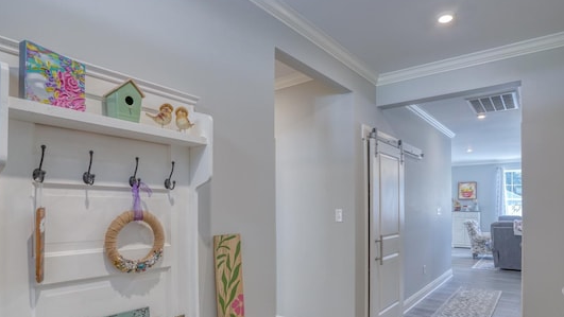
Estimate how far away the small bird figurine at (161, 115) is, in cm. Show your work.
Edge pixels: (149, 118), (172, 105)
Actual size ≈ 11.5 cm
Apparent size = √((172 − 149)² + (118 − 105)²) = 26 px
Focal length ≈ 340 px
Depth = focal length × actual size / apparent size = 340 × 11.5 / 26 = 150.4 cm
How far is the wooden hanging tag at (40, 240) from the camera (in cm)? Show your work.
Edge pixels: (39, 207), (38, 283)
Actual size ≈ 26.6 cm
Apparent size = √((39 − 38)² + (283 − 207)²) = 76 px
Depth = focal length × actual size / apparent size = 340 × 26.6 / 76 = 119.0 cm
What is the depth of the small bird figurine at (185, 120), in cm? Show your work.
Edge pixels: (177, 107), (187, 129)
Actual size ≈ 11.2 cm
Apparent size = √((187 − 177)² + (129 − 107)²) = 24 px
Depth = focal length × actual size / apparent size = 340 × 11.2 / 24 = 158.7 cm
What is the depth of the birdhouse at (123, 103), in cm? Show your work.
Edge pixels: (129, 79), (129, 121)
Actual size ≈ 16.7 cm
Apparent size = 121 − 79 = 42 px
Depth = focal length × actual size / apparent size = 340 × 16.7 / 42 = 135.2 cm
